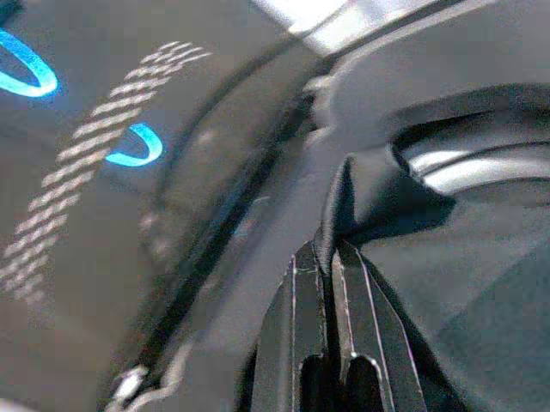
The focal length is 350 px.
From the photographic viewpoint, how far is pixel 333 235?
9.0 cm

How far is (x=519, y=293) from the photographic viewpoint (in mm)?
94

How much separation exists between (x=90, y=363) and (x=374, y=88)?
364 millimetres

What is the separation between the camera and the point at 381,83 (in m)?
0.317

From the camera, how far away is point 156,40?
12.82 inches

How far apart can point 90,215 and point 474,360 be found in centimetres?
31.2

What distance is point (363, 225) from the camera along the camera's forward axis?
0.339 ft

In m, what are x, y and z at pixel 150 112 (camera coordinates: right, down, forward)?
(-0.119, -0.086, 0.328)

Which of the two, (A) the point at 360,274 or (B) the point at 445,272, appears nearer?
(A) the point at 360,274

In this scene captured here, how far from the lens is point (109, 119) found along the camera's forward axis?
12.38 inches

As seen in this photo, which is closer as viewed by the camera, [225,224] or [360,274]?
[360,274]

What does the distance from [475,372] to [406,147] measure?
0.312 m

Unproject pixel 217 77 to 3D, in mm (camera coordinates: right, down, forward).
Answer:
(-59, -126, 347)

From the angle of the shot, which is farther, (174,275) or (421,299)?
(174,275)

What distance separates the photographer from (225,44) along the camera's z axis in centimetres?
34.7

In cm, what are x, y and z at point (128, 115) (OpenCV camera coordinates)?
(-13.7, -8.2, 32.0)

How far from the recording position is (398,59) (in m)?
0.289

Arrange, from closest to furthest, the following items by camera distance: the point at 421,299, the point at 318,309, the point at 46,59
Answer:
the point at 318,309
the point at 421,299
the point at 46,59

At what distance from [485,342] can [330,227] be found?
57 mm

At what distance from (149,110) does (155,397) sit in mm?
259

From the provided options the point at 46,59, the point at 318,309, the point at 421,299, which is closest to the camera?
the point at 318,309

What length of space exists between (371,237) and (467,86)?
0.731 ft

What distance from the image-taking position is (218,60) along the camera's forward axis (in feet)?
1.134
